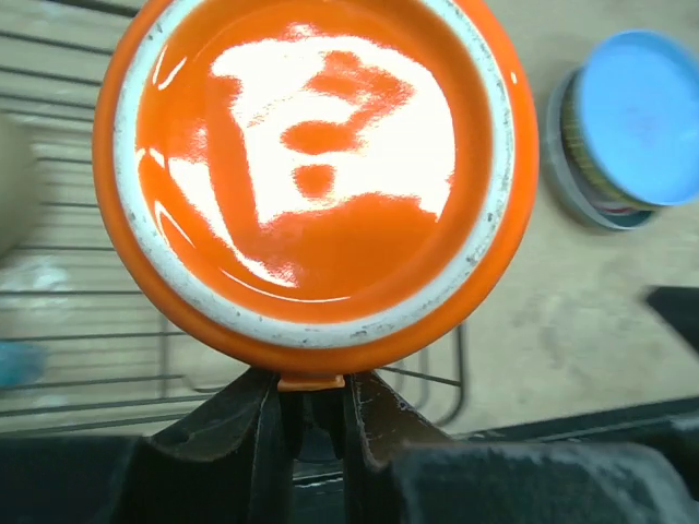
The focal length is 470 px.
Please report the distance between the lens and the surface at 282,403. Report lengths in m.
It's about 0.098 meters away.
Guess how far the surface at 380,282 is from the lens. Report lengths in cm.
It's about 8.3 centimeters away.
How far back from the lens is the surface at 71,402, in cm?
The surface at 71,402 sits about 31.8 centimeters away.
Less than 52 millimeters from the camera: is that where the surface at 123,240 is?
nope
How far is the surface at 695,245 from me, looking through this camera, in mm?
Estimated at 645 millimeters.
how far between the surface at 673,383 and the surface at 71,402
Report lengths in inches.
Around 26.0 inches.
